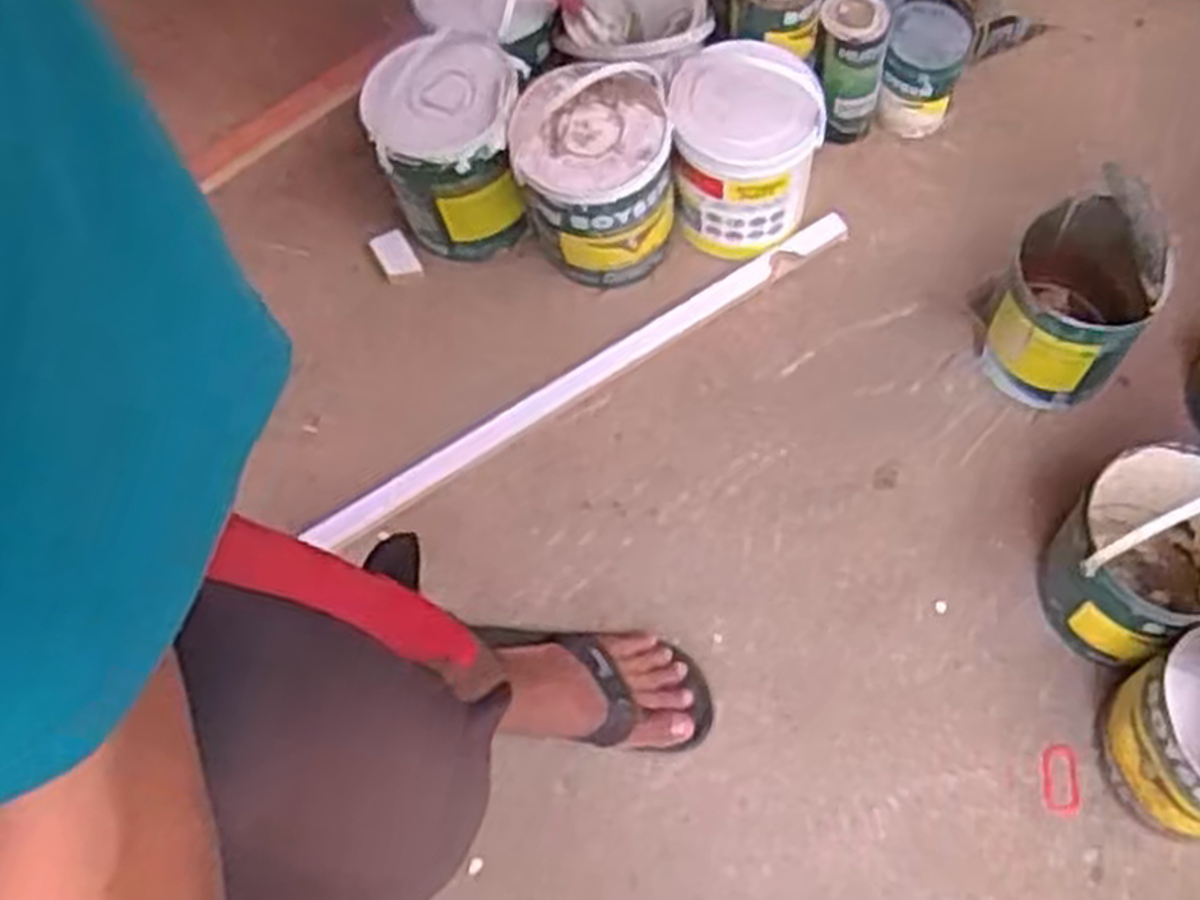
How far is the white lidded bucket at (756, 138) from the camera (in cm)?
140.0
